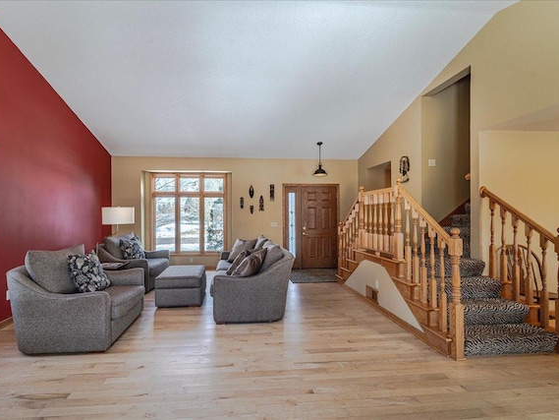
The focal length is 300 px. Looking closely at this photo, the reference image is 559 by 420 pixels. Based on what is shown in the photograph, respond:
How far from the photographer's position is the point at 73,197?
5.09 meters

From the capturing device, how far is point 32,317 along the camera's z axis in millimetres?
2765

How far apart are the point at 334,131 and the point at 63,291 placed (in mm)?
5143

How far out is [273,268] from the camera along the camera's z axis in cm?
378

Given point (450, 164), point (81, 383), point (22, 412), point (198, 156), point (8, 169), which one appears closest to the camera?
point (22, 412)

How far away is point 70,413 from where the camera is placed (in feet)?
6.60

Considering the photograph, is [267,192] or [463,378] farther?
[267,192]

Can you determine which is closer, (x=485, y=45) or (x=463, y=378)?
(x=463, y=378)

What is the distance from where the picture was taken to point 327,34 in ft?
12.2

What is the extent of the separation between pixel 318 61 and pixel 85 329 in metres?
4.23

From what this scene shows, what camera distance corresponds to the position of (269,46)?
3.83 meters

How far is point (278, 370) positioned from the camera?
2590 mm

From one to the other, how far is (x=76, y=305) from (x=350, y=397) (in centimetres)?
263

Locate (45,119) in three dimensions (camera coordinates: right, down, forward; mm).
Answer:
(-3448, -1331, 4281)

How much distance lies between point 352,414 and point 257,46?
13.1 feet

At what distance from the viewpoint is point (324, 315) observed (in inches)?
158

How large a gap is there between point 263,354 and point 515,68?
422cm

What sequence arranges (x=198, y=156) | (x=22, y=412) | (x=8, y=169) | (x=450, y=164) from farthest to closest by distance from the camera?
1. (x=198, y=156)
2. (x=450, y=164)
3. (x=8, y=169)
4. (x=22, y=412)

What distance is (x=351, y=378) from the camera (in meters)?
2.49

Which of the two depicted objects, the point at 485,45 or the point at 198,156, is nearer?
the point at 485,45

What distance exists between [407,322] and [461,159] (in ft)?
10.4

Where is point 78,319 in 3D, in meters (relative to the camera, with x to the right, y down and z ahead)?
(-1.96, 1.06, 2.84)

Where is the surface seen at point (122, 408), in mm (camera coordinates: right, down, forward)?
(-1112, 1403, 2068)
